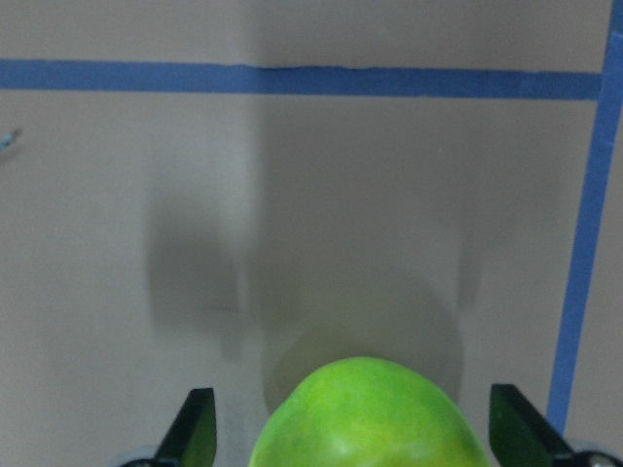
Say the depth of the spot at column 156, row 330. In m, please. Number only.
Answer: 0.175
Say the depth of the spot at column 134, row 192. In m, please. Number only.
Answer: 0.162
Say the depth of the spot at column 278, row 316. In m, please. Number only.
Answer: 0.177
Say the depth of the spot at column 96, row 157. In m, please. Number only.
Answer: 0.158
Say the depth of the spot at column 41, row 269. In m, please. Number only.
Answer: 0.166
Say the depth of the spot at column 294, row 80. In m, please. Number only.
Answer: 0.157
